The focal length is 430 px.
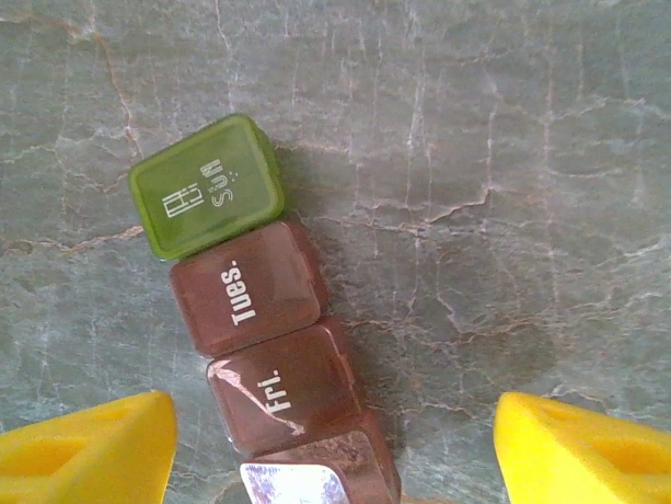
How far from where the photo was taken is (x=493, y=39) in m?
0.115

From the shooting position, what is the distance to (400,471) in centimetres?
13.2

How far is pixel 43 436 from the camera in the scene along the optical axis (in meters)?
0.070

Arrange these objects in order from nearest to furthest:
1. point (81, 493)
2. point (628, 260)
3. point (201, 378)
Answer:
point (81, 493), point (628, 260), point (201, 378)

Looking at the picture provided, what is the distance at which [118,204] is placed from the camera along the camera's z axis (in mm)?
147

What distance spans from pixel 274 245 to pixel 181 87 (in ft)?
0.222

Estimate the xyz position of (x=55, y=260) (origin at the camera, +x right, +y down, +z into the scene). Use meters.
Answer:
(-0.103, 0.003, 0.155)

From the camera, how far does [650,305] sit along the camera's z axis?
0.367 feet

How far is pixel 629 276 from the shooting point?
0.112m

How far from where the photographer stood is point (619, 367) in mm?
115

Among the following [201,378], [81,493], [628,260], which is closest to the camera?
[81,493]

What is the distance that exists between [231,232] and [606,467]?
3.58 inches

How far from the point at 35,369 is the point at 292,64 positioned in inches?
5.82

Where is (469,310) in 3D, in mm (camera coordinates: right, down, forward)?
(38, 17, 123)

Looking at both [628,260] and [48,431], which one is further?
[628,260]

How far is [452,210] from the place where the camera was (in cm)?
12.2

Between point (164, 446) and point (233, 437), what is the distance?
3.2cm

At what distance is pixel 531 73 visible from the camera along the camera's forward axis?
0.114 meters

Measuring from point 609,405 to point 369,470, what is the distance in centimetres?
6.8

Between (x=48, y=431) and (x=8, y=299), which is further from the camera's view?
(x=8, y=299)

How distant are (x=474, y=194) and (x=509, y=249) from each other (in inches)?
0.71

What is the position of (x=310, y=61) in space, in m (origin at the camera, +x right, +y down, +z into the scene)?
(-0.008, -0.057, 0.127)

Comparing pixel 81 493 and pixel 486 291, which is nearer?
pixel 81 493
